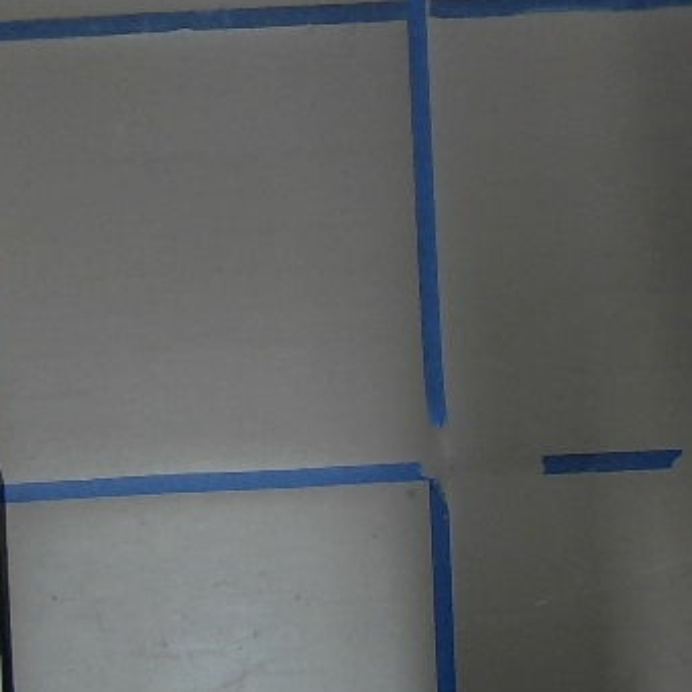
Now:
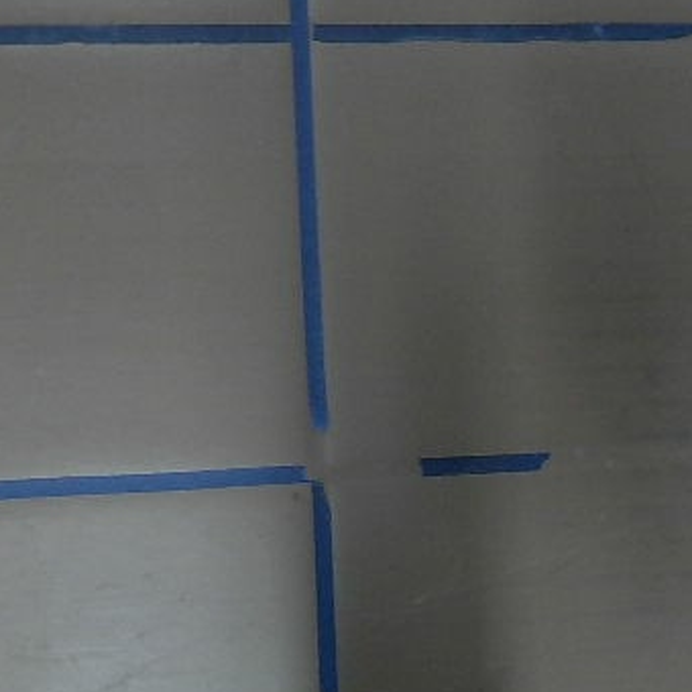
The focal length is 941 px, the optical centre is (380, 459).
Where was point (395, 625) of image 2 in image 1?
[515, 629]
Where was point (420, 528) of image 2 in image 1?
[542, 528]
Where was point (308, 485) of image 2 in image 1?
[424, 483]
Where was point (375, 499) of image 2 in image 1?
[495, 498]
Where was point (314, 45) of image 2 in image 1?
[431, 22]
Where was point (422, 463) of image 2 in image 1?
[544, 460]
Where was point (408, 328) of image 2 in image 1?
[530, 318]
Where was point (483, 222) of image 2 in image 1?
[611, 204]
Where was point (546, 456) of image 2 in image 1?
[677, 454]
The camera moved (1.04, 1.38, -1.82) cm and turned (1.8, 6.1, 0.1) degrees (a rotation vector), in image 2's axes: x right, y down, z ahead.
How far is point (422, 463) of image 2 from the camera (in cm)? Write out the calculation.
In image 1: (544, 460)
Lens distortion: small
With the camera's turn undone = (544, 460) rotated by (-1.8, -6.1, -0.1) degrees = (442, 489)
Parallax in y = 489 - 463 = 26 px
Pixels from centre = 489 - 459 = 30 px
Depth = (focal length * move down - pixels from centre * move ahead) / parallax = (941 * 1.38 - 30 * (-1.82)) / 26 = (1298.58 - (-54.6)) / 26 = 1353.18 / 26 = 52.0 cm
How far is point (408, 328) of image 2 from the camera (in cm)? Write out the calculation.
In image 1: (530, 318)
Lens distortion: small
With the camera's turn undone = (530, 318) rotated by (-1.8, -6.1, -0.1) degrees = (428, 349)
Parallax in y = 349 - 328 = 21 px
Pixels from centre = 349 - 459 = -110 px
Depth = (focal length * move down - pixels from centre * move ahead) / parallax = (941 * 1.38 - (-110) * (-1.82)) / 21 = (1298.58 - 200.2) / 21 = 1098.38 / 21 = 52.3 cm
